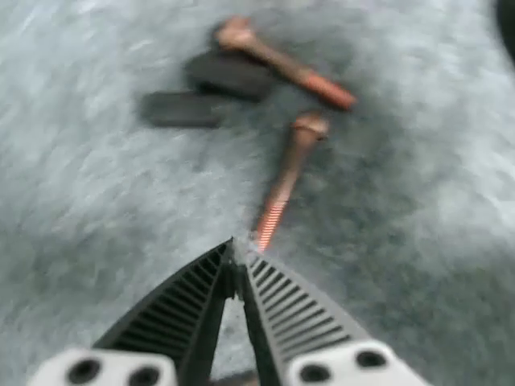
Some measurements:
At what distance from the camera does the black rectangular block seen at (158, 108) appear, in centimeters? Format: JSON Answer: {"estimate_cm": 19}
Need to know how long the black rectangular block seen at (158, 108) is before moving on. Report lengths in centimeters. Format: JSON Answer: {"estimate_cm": 4}
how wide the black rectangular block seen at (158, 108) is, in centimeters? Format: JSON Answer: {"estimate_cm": 2}
